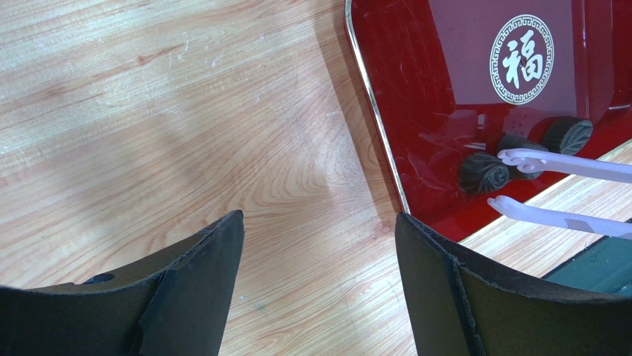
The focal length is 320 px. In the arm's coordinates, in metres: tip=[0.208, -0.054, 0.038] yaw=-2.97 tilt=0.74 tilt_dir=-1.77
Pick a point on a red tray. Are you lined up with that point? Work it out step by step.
Red tray: at (453, 95)
Going straight down, the gripper lands at: (300, 203)
Offset right in the picture ≈ 0.096 m
Offset up in the picture ≈ 0.062 m
Picture right, in the arm's axes = (cos(yaw), sin(yaw)) = (cos(-2.97), sin(-2.97)) = (-0.985, -0.171)
Picture up, in the arm's axes = (-sin(yaw), cos(yaw)) = (0.171, -0.985)
Move = offset right * picture right + offset up * picture up = 0.096 * (-0.985, -0.171) + 0.062 * (0.171, -0.985) = (-0.084, -0.077) m
Target = tip + move = (0.208, -0.054) + (-0.084, -0.077) = (0.124, -0.131) m
Length of the move = sqrt((-0.084)^2 + (-0.077)^2) = 0.114 m
Lined up (within 0.02 m)? 0.114 >= 0.02, so no
